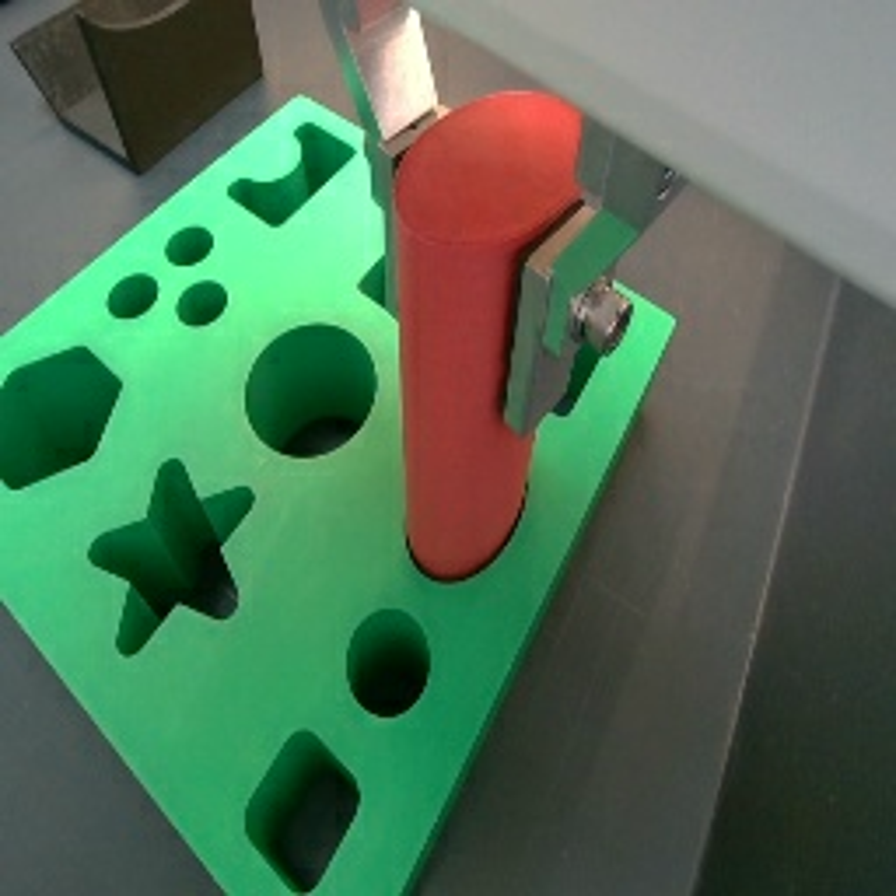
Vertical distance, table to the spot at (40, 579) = 5 centimeters.
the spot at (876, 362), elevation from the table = 4 centimeters.
